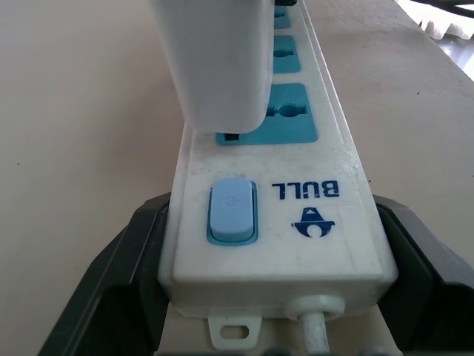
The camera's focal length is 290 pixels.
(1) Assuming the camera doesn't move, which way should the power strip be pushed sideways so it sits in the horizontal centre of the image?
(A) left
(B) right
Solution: (A)
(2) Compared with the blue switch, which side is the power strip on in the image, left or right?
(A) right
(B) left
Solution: (A)
